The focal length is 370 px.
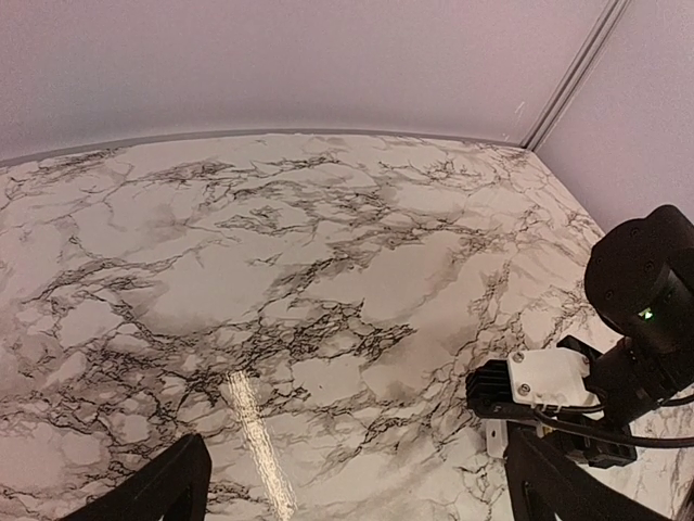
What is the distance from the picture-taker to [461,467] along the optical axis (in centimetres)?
26.4

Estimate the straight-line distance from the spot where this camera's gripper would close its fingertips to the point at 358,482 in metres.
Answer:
0.177

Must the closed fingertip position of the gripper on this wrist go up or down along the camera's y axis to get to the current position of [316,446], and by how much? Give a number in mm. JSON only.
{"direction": "down", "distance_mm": 78}

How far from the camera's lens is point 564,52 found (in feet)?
1.938

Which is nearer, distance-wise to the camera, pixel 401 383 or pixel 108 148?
pixel 401 383

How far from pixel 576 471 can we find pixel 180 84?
0.508m

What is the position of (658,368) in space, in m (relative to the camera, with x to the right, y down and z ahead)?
(0.195, 0.064, 0.172)

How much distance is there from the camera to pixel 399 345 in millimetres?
324

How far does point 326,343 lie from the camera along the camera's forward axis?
0.304 metres

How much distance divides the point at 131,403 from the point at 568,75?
3.044ft

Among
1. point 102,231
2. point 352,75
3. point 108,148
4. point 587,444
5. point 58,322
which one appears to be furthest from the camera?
point 352,75

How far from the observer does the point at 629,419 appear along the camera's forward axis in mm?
188

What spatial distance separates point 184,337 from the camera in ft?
0.874

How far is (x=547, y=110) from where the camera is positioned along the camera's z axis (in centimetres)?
71.3

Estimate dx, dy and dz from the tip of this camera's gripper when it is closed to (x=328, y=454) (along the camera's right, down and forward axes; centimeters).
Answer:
(-2.0, 8.3, 15.2)

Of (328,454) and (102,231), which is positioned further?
(102,231)

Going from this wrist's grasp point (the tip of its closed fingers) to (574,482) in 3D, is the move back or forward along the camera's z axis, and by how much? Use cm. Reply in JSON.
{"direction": "back", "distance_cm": 3.3}

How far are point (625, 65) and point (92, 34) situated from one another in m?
0.916

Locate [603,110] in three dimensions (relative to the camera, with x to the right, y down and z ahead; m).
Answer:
(0.539, -0.341, 0.614)

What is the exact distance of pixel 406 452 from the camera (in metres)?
0.262

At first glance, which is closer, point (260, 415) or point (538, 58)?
point (260, 415)

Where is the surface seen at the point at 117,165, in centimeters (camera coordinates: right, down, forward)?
(-27.5, -12.0, 35.5)

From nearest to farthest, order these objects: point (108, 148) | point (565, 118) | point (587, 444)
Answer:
point (587, 444) → point (108, 148) → point (565, 118)

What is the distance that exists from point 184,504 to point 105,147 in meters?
0.445

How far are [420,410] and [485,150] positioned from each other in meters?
0.542

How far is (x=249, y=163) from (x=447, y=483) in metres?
0.396

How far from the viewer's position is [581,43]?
0.582m
